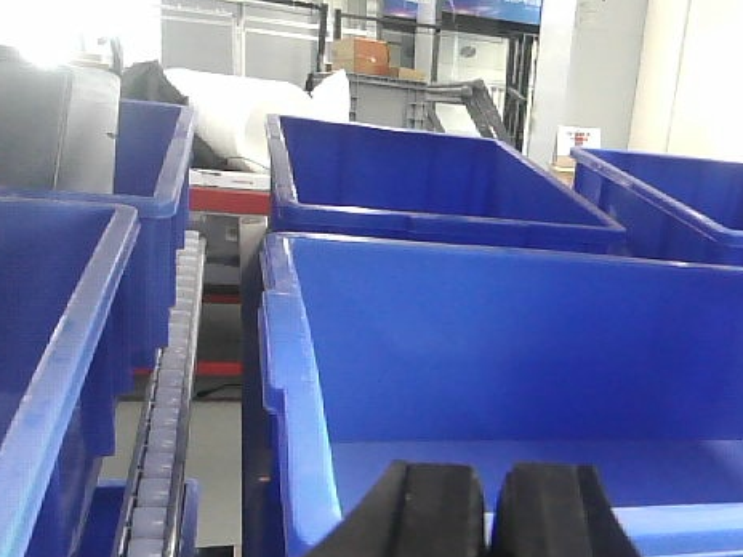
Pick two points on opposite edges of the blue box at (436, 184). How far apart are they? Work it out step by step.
Real size ~ 33.9 cm
Opposite edges: (273, 172), (577, 196)
Size in pixels = sqrt((577 - 273)**2 + (196 - 172)**2) = 305 px
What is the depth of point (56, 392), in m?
0.336
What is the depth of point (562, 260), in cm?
63.7
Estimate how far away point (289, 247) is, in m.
0.557
